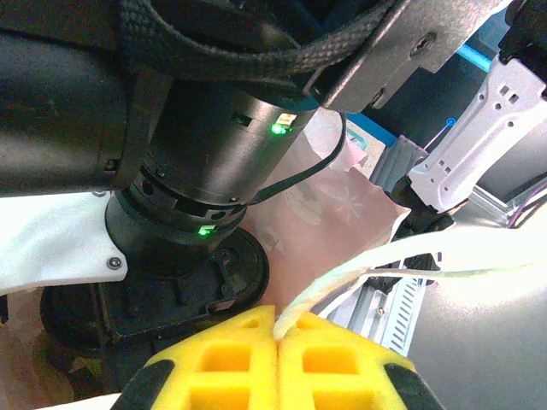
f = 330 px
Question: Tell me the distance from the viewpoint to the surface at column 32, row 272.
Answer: 12.9 cm

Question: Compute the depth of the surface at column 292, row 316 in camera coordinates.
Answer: 7.7 cm

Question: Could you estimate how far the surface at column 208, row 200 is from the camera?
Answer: 12.3 cm

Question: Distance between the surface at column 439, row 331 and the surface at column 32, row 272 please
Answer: 51.3 cm

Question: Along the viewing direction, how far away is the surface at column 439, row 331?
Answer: 48.1 cm

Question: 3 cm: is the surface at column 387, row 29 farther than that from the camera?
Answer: Yes

